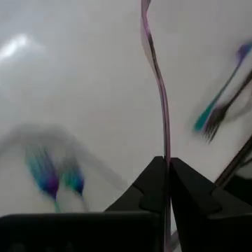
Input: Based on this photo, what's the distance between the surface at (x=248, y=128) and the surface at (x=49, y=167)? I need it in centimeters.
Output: Around 32.9 centimeters, point to point.
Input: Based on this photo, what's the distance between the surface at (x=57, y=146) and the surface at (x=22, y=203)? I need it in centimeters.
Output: Around 8.6 centimeters, point to point.
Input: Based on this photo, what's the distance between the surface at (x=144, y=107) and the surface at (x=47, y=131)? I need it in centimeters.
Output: Around 14.3 centimeters, point to point.
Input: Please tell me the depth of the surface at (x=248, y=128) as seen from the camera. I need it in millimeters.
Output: The camera is 381 millimeters from the surface at (x=248, y=128).
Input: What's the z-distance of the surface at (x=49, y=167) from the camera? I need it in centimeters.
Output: About 31.6 centimeters from the camera.
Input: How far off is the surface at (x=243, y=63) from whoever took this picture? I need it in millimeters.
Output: Around 386 millimeters.
